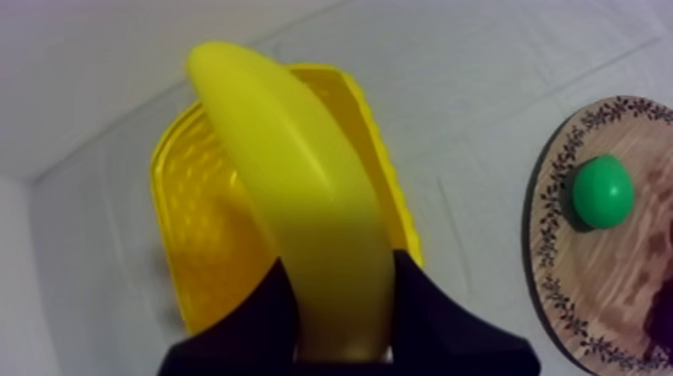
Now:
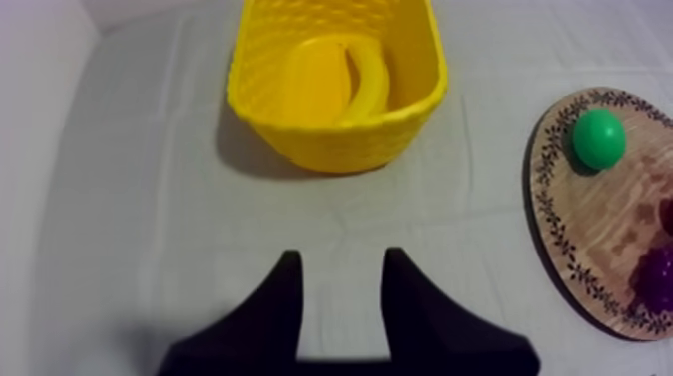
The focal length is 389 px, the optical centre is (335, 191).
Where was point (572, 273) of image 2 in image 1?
[586, 349]
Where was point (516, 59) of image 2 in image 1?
[489, 94]
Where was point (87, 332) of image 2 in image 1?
out of view
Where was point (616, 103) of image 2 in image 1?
[613, 117]
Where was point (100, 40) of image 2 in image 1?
[29, 194]
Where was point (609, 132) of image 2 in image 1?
[614, 191]
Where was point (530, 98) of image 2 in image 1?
[516, 148]
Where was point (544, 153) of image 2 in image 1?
[543, 228]
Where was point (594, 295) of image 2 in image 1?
[609, 360]
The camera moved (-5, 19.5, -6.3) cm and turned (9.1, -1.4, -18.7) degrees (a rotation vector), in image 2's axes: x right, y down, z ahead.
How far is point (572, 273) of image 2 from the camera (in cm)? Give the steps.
In image 1: (586, 349)
Lens distortion: too large to triangulate
Depth ≈ 32.9 cm
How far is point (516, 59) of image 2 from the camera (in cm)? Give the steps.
In image 1: (489, 94)
Lens distortion: too large to triangulate
Depth ≈ 46.2 cm
